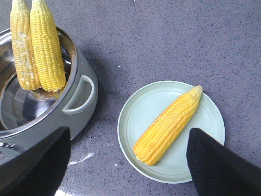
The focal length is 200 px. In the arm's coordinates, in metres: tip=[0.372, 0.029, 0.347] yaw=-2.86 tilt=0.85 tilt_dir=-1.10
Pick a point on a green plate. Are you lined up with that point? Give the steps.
Green plate: pixel (135, 122)
Where the gripper would land if lowered vertically: (157, 175)
Offset right in the picture ≈ -0.042 m
Offset up in the picture ≈ 0.099 m
Picture right, in the arm's axes = (cos(yaw), sin(yaw)) = (cos(-2.86), sin(-2.86)) = (-0.961, -0.278)
Picture up, in the arm's axes = (-sin(yaw), cos(yaw)) = (0.278, -0.961)
Move = offset right * picture right + offset up * picture up = -0.042 * (-0.961, -0.278) + 0.099 * (0.278, -0.961) = (0.068, -0.083) m
New position = tip + move = (0.372, 0.029) + (0.068, -0.083) = (0.440, -0.054) m
Distance to move = sqrt(0.068^2 + (-0.083)^2) = 0.107 m
Lined up (within 0.02 m)? 0.107 >= 0.02, so no
